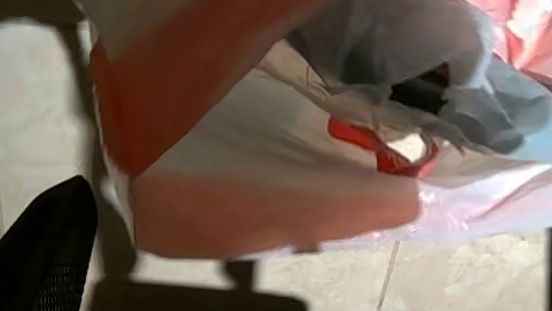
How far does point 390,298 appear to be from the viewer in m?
0.556

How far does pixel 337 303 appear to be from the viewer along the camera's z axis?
21.74 inches

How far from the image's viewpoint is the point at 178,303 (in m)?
0.529

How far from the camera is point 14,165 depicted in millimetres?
454

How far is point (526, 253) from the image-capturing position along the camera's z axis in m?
0.553

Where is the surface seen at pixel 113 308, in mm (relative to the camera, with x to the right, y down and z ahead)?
(-133, 125, 523)

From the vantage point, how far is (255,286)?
1.743 feet

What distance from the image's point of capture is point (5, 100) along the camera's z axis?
432mm

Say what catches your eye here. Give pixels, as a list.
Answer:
- new bag [281, 186]

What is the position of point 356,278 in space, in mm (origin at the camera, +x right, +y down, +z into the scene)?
(67, 103, 542)

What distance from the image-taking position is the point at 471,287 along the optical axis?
0.564 m
